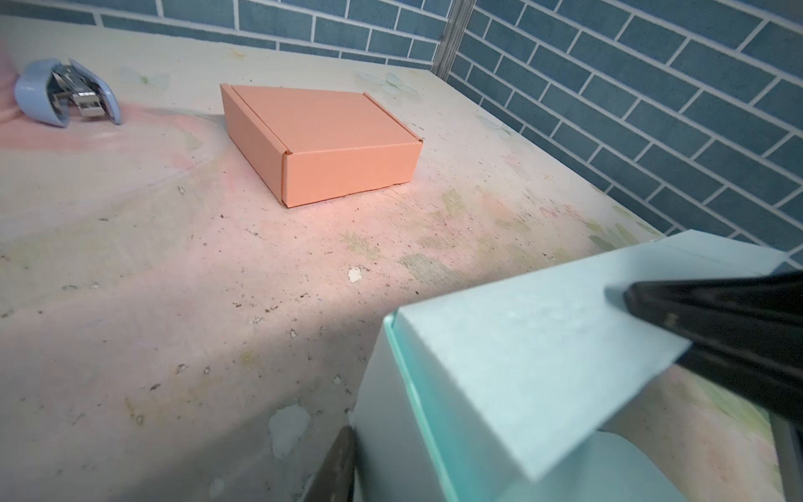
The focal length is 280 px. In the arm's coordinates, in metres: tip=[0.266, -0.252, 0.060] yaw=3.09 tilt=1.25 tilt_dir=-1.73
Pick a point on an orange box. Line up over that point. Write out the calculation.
Orange box: at (324, 145)
Spot straight below the gripper: (388, 437)
Offset right in the picture: about -0.050 m
Offset up in the picture: about 0.194 m
Picture right, in the arm's axes = (cos(yaw), sin(yaw)) = (cos(3.09), sin(3.09)) = (-0.999, 0.052)
Picture up, in the arm's axes = (-sin(yaw), cos(yaw)) = (-0.052, -0.999)
Move = offset right * picture right + offset up * picture up = -0.050 * (-0.999, 0.052) + 0.194 * (-0.052, -0.999) = (0.040, -0.196) m
Target = tip + move = (0.266, -0.252) + (0.040, -0.196) = (0.306, -0.448) m
Length of the move = sqrt(0.040^2 + (-0.196)^2) = 0.200 m
Lined up already (within 0.02 m)? 0.200 >= 0.02, so no
